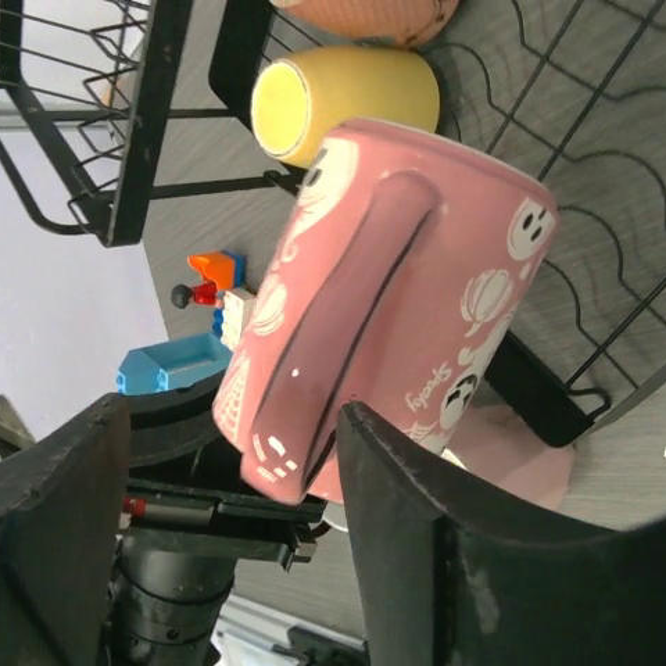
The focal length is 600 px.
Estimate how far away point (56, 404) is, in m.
0.822
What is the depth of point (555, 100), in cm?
33.3
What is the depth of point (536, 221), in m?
0.177
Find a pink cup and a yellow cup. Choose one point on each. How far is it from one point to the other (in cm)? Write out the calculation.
Pink cup: at (416, 239), depth ≈ 17.2 cm
Yellow cup: at (330, 83), depth ≈ 34.5 cm
Difference in the image plane ≈ 11.9 cm
Depth difference = 34.5 - 17.2 = 17.3 cm
Distance = √(difference in the image plane² + depth difference²) = √(11.9² + 17.3²) = 21.0 cm
